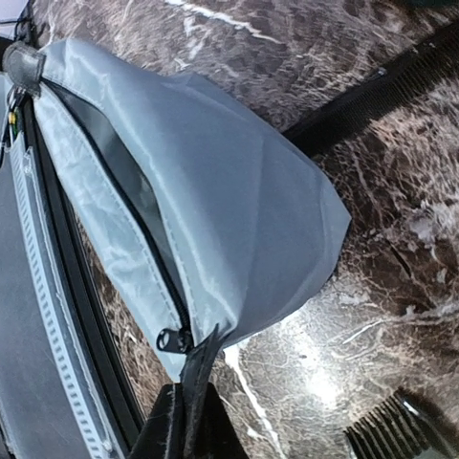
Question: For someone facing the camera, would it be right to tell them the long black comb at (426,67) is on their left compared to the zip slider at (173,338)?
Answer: Yes

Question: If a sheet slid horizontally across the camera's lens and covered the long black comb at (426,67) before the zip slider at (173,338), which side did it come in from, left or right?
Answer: Right

